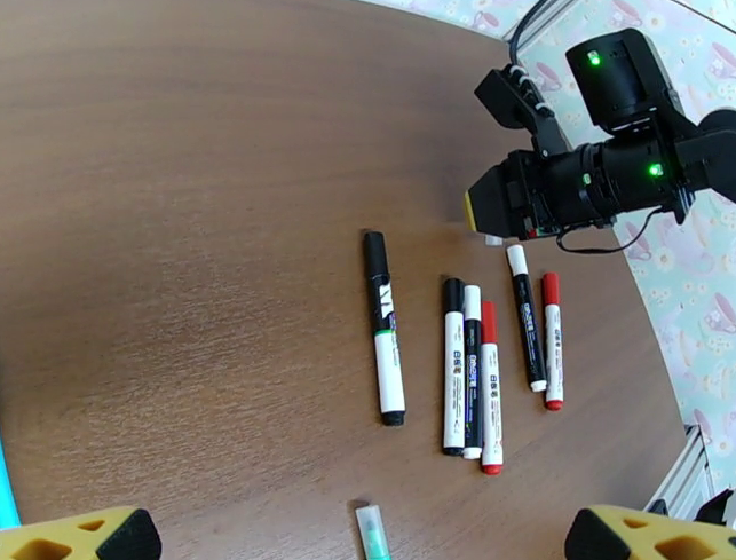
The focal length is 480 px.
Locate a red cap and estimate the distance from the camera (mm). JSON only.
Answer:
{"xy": [488, 321], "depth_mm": 398}

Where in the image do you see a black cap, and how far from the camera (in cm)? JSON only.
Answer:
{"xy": [376, 251], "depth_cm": 36.4}

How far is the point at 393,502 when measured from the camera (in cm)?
30.2

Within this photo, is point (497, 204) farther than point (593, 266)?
No

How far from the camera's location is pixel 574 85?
71.9 centimetres

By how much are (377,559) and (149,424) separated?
0.163m

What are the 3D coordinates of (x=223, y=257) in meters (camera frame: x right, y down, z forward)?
(-0.095, -0.016, 0.310)

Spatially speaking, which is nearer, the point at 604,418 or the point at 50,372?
the point at 50,372

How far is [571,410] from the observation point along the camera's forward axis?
43.5 cm

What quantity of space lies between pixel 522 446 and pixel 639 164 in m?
0.249

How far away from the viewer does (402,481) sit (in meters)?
0.312

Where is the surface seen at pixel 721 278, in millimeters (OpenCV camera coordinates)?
(530, -9, 570)

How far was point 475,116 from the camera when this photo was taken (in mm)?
547

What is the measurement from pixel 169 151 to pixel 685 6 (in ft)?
2.451

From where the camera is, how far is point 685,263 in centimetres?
61.7

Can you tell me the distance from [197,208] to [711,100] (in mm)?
705

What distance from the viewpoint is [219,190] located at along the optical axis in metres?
0.327

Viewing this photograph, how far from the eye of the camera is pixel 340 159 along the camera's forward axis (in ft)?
1.311

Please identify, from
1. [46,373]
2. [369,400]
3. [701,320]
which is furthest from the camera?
[701,320]
